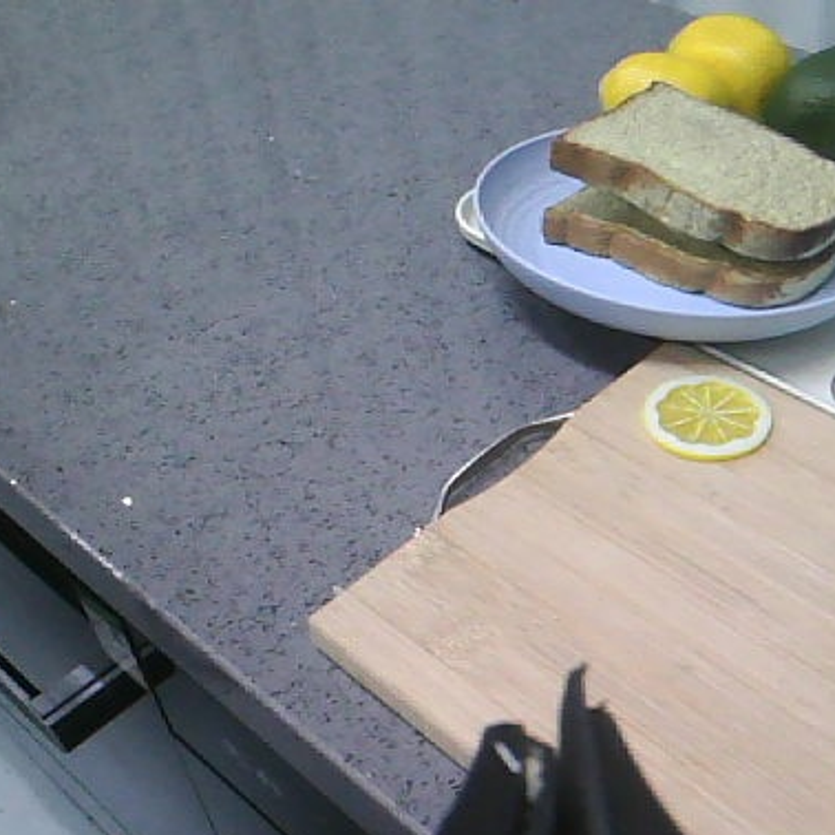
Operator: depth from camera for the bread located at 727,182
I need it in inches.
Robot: 21.6
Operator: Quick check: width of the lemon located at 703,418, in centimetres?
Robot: 5.8
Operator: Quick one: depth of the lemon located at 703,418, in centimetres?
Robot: 49.4
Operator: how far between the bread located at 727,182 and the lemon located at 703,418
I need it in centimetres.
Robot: 13.6
